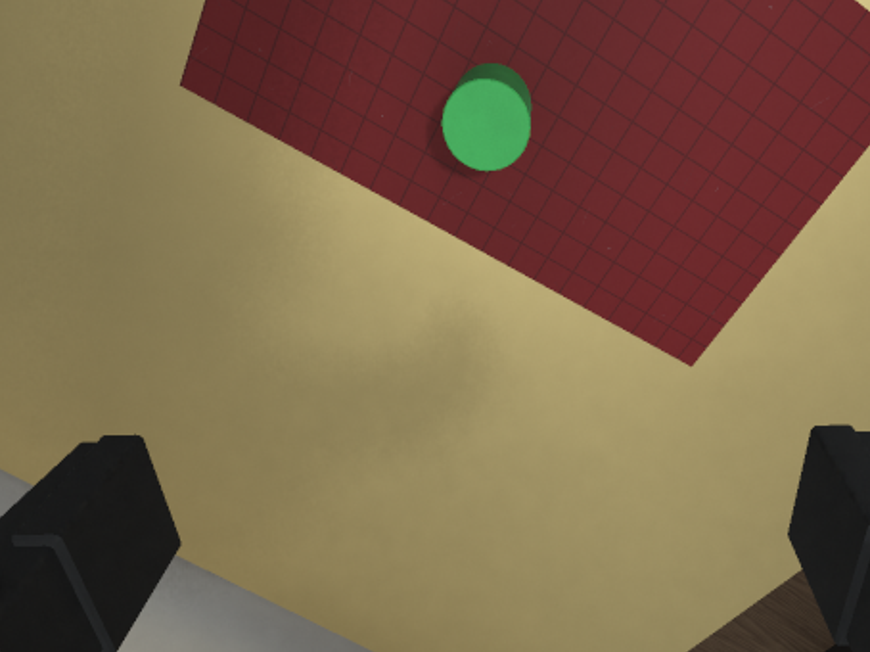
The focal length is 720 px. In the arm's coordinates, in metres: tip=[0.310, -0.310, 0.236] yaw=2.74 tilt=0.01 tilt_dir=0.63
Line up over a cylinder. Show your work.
Cylinder: pixel (487, 117)
Where the gripper would land: (520, 121)
Gap right in the picture ~ -0.017 m
Gap up in the picture ~ 0.002 m
Picture right, in the arm's axes = (cos(yaw), sin(yaw)) = (cos(2.74), sin(2.74)) = (-0.920, 0.391)
Picture up, in the arm's axes = (-sin(yaw), cos(yaw)) = (-0.391, -0.920)
Move = gap right * picture right + gap up * picture up = -0.017 * (-0.920, 0.391) + 0.002 * (-0.391, -0.920) = (0.015, -0.008) m
Target = tip + move = (0.310, -0.310) + (0.015, -0.008) = (0.325, -0.318) m
Distance to move = sqrt(0.015**2 + (-0.008)**2) = 0.017 m
Lined up before moving (within 0.02 m)? 0.017 < 0.02, so yes
